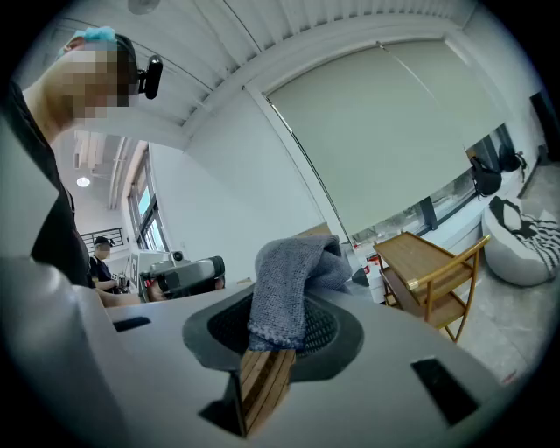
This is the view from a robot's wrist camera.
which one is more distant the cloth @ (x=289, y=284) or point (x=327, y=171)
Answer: point (x=327, y=171)
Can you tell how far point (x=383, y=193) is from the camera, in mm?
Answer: 985
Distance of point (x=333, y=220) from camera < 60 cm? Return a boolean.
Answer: False
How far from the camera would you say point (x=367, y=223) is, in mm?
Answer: 1063
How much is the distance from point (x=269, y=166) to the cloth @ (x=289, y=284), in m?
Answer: 1.185
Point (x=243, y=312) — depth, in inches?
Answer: 3.0
